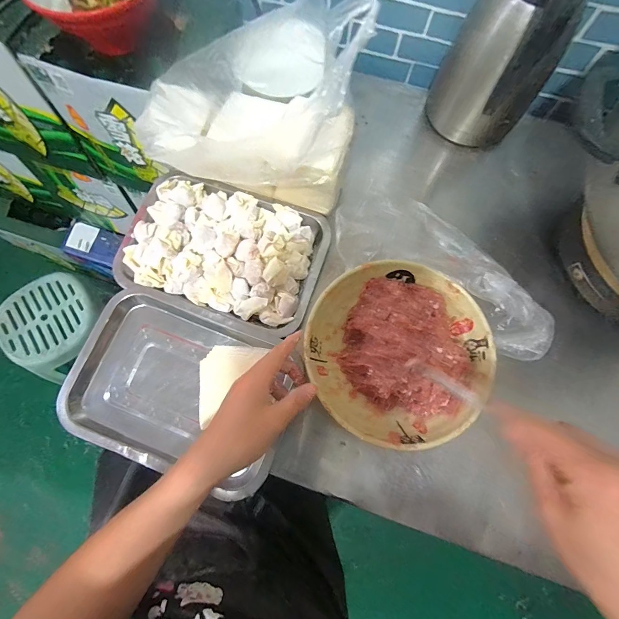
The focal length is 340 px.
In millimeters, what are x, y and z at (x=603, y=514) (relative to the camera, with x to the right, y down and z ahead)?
(160, 112, 188)

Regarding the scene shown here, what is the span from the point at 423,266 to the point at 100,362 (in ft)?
1.287

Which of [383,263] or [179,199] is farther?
[179,199]

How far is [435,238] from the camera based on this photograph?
1.438 ft

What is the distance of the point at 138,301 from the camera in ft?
1.330

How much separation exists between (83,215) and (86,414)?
0.889m

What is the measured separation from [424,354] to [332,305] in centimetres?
11.0

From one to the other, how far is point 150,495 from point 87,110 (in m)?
0.590

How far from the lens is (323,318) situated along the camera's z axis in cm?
36.8

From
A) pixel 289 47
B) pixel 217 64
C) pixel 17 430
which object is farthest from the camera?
pixel 17 430

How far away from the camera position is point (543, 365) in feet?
1.429

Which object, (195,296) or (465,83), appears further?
(465,83)

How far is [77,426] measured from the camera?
35.5cm

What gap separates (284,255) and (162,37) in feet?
1.316

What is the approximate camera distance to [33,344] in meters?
0.884

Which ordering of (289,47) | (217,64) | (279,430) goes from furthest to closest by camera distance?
1. (289,47)
2. (217,64)
3. (279,430)

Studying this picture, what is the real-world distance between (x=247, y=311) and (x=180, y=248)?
4.64 inches

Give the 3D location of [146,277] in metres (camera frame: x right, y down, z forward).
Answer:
(-0.203, -0.039, 0.405)

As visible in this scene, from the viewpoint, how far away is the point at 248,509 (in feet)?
1.517

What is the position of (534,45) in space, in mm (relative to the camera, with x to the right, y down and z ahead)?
(214, -252, 351)

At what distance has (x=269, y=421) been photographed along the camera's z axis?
11.17 inches

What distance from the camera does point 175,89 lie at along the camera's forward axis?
38.3 cm

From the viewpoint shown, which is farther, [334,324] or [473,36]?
[473,36]
